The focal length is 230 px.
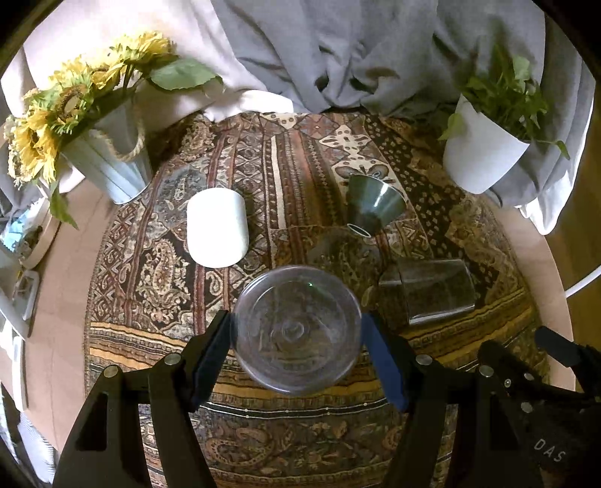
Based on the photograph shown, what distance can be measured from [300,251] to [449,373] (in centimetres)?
21.2

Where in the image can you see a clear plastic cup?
(296, 330)

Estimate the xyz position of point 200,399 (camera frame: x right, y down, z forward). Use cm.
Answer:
(-3.4, 5.0, 6.3)

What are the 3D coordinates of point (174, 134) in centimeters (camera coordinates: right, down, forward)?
(-24.2, -23.4, 36.0)

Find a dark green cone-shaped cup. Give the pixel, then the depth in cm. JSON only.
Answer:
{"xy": [371, 207], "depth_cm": 23.7}

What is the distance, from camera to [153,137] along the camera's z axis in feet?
1.098

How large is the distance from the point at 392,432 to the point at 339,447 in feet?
0.181

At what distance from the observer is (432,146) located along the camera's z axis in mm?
366

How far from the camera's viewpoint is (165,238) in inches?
10.73

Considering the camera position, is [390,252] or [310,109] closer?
[390,252]

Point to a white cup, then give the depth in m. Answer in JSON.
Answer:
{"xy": [218, 225], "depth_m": 0.213}

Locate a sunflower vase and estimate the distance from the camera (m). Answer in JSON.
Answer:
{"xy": [112, 165], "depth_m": 0.237}

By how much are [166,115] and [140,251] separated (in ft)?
0.836

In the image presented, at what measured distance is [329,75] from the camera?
288 mm

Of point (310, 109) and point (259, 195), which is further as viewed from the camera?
point (310, 109)

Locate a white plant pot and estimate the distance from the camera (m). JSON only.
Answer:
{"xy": [480, 149], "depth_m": 0.243}

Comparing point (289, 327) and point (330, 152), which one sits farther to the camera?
point (330, 152)

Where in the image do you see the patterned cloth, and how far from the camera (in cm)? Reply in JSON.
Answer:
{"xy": [262, 431], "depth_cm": 16.7}

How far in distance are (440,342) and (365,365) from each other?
9.2 cm

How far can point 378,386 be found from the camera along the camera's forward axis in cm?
18.8

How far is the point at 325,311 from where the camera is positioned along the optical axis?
0.101m

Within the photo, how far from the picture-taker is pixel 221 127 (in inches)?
15.32

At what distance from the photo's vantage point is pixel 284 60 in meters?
0.263
